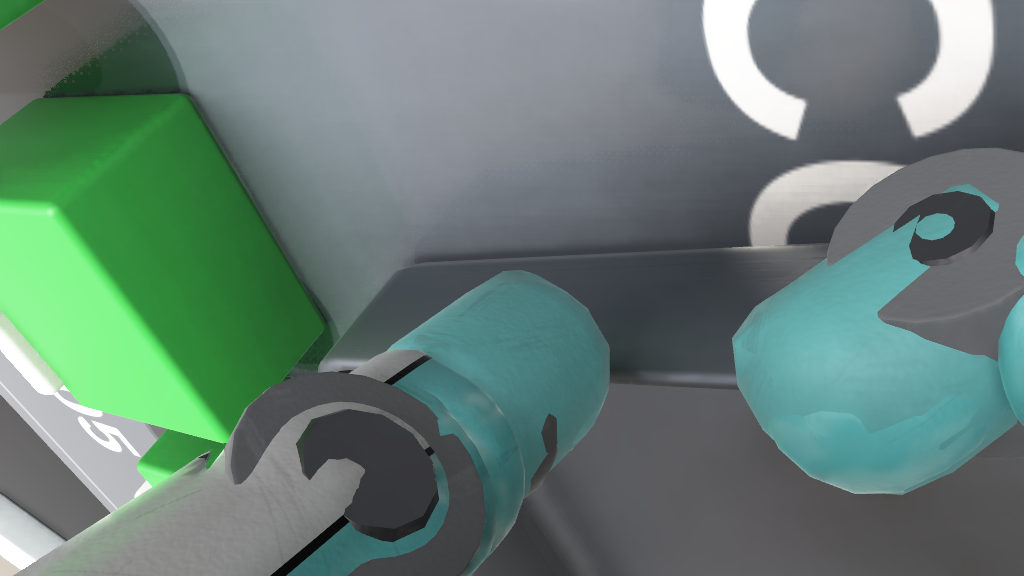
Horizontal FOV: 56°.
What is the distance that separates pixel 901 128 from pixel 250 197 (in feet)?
0.405

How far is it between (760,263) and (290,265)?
10.6 centimetres

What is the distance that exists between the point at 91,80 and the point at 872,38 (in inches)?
5.79

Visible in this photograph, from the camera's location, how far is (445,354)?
100 mm

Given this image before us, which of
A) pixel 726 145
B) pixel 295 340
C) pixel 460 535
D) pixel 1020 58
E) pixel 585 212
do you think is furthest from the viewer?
pixel 295 340

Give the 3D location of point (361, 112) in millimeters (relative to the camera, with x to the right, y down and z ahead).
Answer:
(-24, -29, 158)

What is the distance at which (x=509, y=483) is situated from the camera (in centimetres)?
9.4

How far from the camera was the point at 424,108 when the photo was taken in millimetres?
150

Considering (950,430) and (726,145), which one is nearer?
(950,430)

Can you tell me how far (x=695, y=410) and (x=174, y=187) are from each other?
0.100 m

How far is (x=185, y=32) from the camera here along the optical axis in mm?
165

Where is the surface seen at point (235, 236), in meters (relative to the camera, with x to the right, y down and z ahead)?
(-0.053, -0.010, 0.187)

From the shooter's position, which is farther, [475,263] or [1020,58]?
[475,263]

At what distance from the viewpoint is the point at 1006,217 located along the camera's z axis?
83 mm

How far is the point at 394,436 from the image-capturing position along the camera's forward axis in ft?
0.276

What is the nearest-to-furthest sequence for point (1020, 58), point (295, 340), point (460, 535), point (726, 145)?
point (460, 535) → point (1020, 58) → point (726, 145) → point (295, 340)

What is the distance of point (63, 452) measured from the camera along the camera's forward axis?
1.259ft

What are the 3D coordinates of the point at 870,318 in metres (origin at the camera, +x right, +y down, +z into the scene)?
(0.031, 0.003, 0.084)

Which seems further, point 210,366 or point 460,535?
point 210,366

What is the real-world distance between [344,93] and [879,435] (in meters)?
0.104

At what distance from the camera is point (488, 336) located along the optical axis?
10.3 centimetres

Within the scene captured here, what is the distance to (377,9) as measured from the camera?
14.1cm
